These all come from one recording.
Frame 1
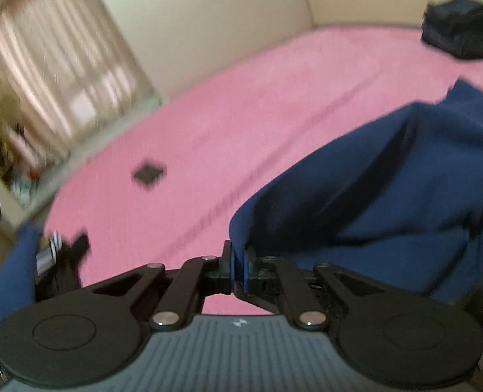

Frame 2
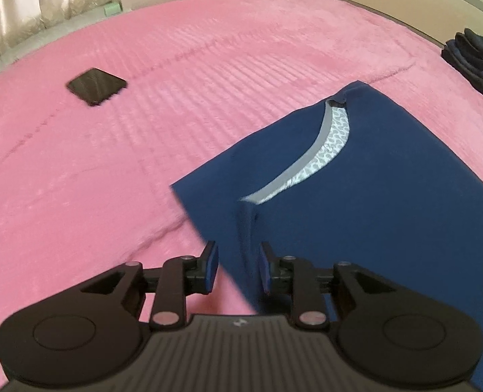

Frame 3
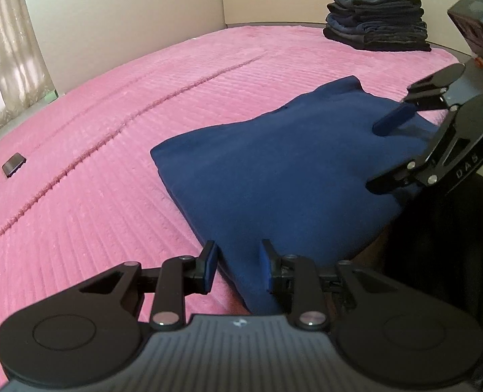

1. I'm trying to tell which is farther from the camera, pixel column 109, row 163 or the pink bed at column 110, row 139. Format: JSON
{"value": "pink bed at column 110, row 139"}
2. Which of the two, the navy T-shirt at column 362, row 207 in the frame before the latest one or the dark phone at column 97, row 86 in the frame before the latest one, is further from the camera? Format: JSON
{"value": "dark phone"}
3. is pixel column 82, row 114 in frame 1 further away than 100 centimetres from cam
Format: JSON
{"value": true}
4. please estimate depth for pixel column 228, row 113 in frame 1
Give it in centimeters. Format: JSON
{"value_cm": 75.8}
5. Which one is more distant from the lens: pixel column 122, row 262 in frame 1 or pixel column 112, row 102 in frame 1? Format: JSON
{"value": "pixel column 112, row 102 in frame 1"}
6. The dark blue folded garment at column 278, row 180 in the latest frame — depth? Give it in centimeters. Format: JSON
{"value_cm": 20.6}
